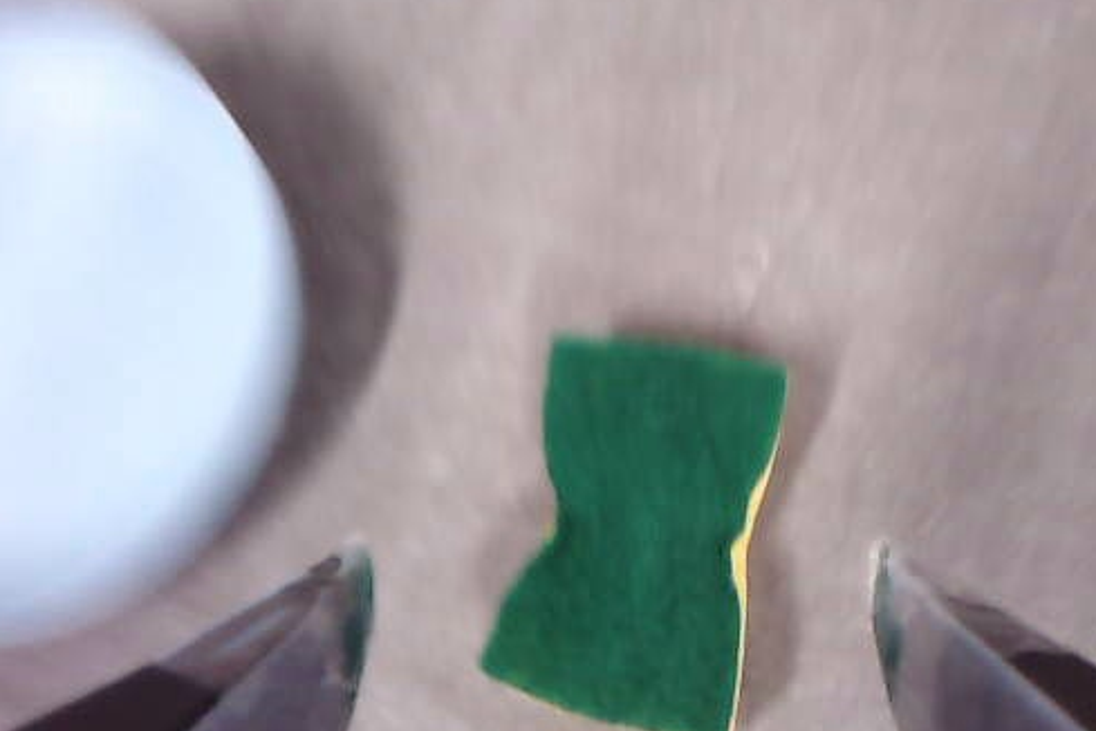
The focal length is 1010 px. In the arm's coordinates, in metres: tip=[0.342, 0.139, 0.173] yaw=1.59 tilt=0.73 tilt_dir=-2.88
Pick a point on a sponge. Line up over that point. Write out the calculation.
Sponge: at (624, 620)
Going straight down, the gripper lands at: (722, 646)
Gap right in the image ≈ -0.024 m
Gap up in the image ≈ 0.006 m
Image right, in the arm's axes = (cos(yaw), sin(yaw)) = (cos(1.59), sin(1.59)) = (-0.019, 1.000)
Image up, in the arm's axes = (-sin(yaw), cos(yaw)) = (-1.000, -0.019)
Move = gap right × image right + gap up × image up = -0.024 × (-0.019, 1.000) + 0.006 × (-1.000, -0.019) = (-0.006, -0.024) m
Goal = tip + move = (0.342, 0.139) + (-0.006, -0.024) = (0.336, 0.115) m
Distance to move = √((-0.006)² + (-0.024)²) = 0.025 m
Lined up to begin with (within 0.02 m)? 0.025 ≥ 0.02, so no
